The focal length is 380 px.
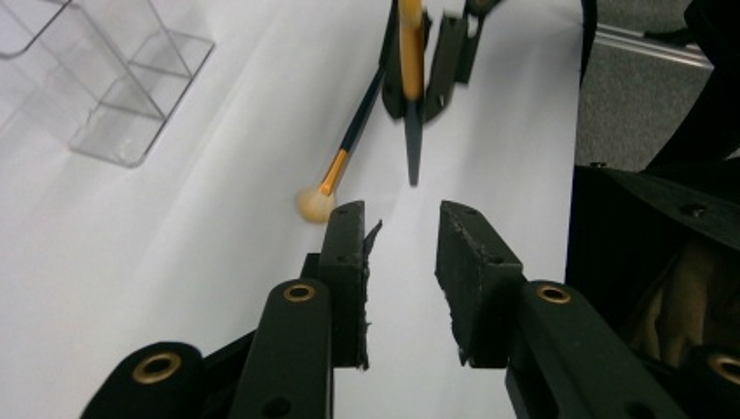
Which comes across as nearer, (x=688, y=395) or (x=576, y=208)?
(x=688, y=395)

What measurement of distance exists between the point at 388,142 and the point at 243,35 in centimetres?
15.8

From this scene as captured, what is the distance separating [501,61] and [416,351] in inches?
9.20

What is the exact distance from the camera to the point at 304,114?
0.927 feet

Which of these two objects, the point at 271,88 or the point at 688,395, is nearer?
the point at 688,395

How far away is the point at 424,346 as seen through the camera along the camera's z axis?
0.724 feet

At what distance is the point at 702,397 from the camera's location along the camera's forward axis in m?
0.06

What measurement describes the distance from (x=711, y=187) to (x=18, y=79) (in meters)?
0.50

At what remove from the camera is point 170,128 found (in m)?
0.28

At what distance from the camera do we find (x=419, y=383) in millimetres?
213

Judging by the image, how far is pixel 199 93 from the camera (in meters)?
0.29

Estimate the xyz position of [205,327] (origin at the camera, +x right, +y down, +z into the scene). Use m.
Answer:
(-0.098, 0.069, 0.223)

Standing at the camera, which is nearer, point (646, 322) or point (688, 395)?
point (688, 395)

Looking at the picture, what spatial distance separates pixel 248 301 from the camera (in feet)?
0.75

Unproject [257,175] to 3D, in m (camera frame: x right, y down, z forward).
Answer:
(-0.078, -0.024, 0.262)

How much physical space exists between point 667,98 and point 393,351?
1176 mm

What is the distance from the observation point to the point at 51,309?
22.5 centimetres
